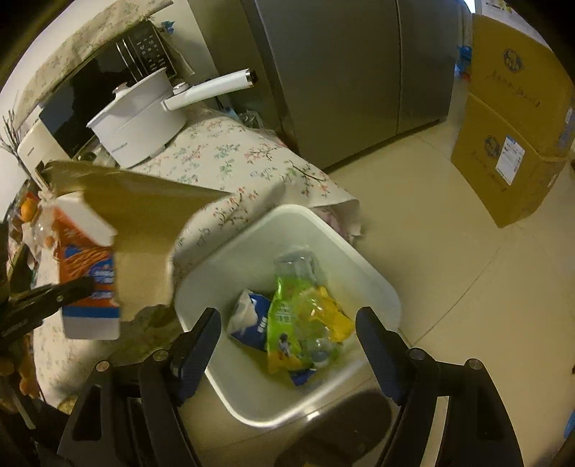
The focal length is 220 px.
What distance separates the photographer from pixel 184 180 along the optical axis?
0.32 metres

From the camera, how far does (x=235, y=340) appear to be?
363 mm

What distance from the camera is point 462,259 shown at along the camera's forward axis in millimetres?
461

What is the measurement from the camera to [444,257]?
477 mm

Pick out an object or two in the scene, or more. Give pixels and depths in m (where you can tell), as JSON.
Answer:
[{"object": "clear bottle", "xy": [302, 284]}, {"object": "white bin", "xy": [374, 277], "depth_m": 0.233}]

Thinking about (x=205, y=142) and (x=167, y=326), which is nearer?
(x=167, y=326)

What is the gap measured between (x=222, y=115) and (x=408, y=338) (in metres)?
0.67

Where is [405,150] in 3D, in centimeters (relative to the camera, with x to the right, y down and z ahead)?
(43.3, -38.2, 67.8)

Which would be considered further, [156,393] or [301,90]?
[301,90]

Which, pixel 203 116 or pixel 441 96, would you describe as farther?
pixel 441 96

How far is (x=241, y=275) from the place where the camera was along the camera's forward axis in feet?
1.15

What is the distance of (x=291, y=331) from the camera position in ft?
1.17

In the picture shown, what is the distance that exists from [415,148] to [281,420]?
900 mm

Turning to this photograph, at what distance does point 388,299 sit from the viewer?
0.22 metres

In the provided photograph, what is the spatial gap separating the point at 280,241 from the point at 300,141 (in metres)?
0.32

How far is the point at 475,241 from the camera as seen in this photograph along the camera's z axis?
47.0 centimetres

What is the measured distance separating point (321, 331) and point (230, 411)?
0.786ft

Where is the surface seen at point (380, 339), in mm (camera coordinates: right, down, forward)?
(38, 37, 83)
